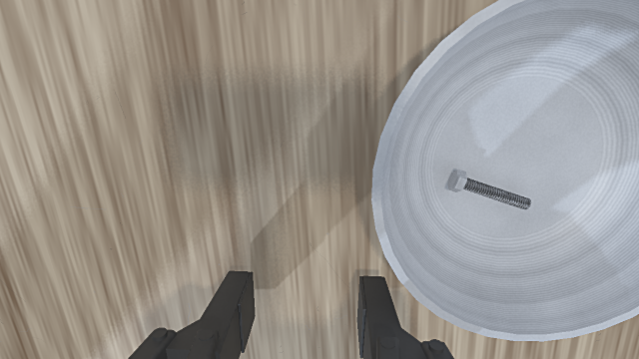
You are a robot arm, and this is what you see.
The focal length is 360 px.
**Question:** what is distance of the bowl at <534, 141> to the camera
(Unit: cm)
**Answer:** Somewhere near 14 cm.

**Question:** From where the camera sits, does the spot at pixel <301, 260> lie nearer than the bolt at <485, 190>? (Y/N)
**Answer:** N

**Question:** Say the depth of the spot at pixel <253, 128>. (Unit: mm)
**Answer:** Looks like 142 mm.

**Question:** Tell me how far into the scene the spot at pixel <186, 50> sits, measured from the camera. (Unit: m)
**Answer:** It's about 0.13 m away.

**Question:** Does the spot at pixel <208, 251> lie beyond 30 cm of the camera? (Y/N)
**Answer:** N

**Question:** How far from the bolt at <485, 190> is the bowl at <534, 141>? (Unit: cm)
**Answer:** That's roughly 3 cm.

